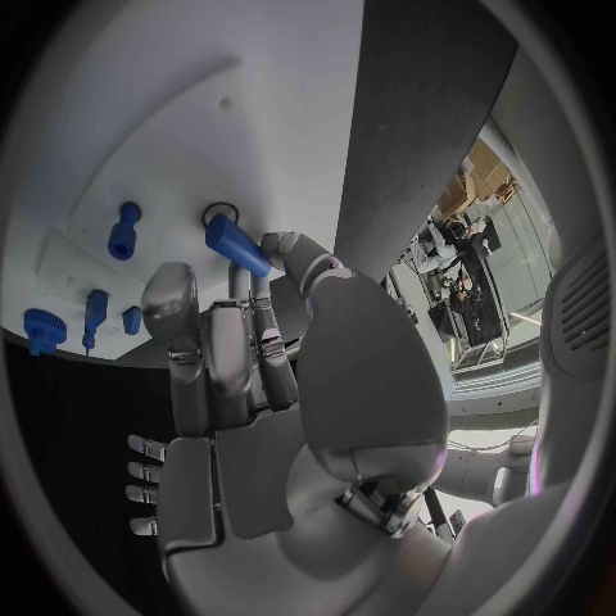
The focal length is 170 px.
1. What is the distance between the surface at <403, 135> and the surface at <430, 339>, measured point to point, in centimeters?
approx 337.0 centimeters
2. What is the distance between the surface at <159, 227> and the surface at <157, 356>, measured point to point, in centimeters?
approx 30.3 centimeters
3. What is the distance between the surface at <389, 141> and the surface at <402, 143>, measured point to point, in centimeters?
approx 1.3 centimeters
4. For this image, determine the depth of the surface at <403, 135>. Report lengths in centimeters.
That's 8.7 centimeters.
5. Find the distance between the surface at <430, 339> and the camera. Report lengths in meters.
Somewhere near 2.593 meters.
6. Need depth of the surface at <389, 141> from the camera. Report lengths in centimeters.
9.1 centimeters, roughly.
